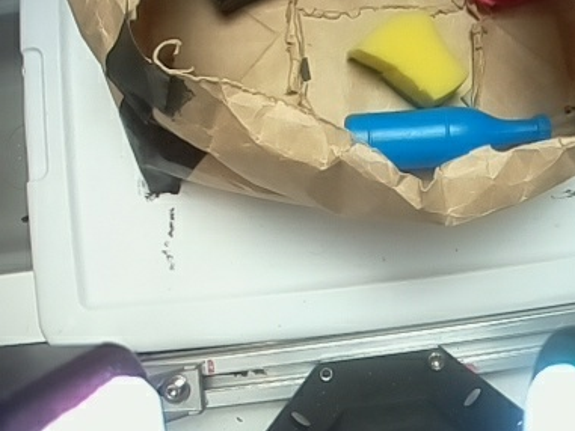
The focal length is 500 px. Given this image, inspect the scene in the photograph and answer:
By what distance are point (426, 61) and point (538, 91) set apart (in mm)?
74

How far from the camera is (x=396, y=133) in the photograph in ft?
0.853

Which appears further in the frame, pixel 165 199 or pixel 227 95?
pixel 165 199

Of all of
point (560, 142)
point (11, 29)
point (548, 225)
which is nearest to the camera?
point (560, 142)

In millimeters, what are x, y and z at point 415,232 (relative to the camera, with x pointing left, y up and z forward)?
(-73, -10, 283)

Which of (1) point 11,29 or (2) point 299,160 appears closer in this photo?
(2) point 299,160

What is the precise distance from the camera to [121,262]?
0.985 feet

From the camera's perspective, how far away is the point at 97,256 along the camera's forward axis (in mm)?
302

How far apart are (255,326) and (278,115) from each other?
0.497ft

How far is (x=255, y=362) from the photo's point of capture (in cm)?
28.8

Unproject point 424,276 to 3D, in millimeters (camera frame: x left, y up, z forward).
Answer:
(-78, -35, 281)

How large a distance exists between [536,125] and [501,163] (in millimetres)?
99

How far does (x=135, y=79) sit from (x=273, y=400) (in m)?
0.192

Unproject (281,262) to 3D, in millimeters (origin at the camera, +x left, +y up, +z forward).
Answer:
(4, -27, 290)

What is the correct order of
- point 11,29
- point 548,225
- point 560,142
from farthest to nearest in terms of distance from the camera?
point 11,29 → point 548,225 → point 560,142

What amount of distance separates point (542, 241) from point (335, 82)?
0.152 meters

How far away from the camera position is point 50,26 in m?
0.315

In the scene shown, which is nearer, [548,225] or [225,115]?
[225,115]

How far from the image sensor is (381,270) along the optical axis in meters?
0.284

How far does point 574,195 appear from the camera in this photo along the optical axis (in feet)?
0.903

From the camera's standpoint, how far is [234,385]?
290 mm

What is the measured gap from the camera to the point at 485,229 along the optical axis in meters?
0.279

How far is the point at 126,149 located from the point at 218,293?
0.102 m
